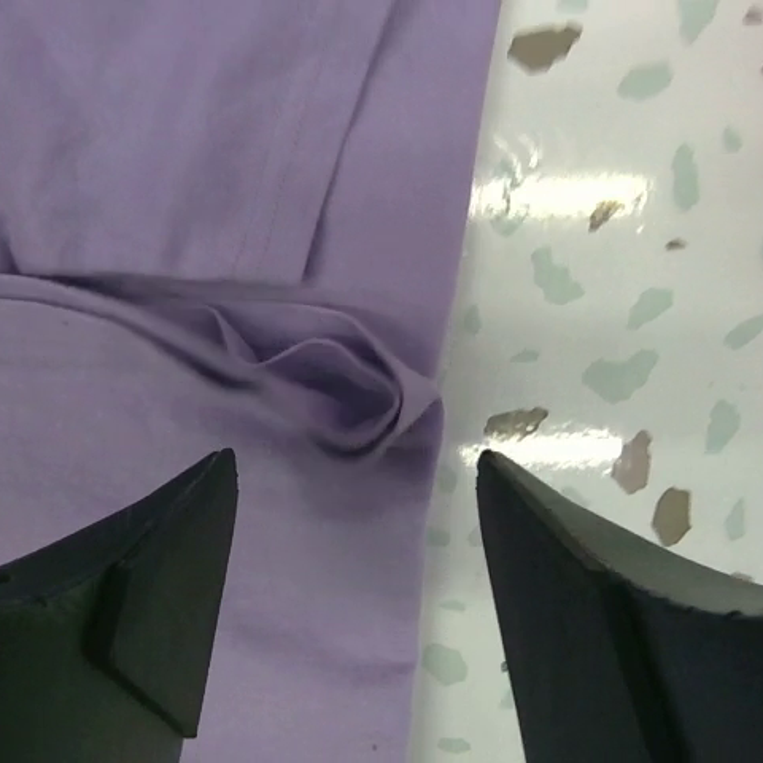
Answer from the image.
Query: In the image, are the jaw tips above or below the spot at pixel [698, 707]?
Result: In the image, the jaw tips are above the spot at pixel [698, 707].
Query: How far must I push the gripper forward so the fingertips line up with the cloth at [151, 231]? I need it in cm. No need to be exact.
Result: 7 cm along the approach axis.
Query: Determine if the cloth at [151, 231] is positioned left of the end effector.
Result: yep
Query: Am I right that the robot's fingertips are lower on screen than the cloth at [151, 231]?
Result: Yep.
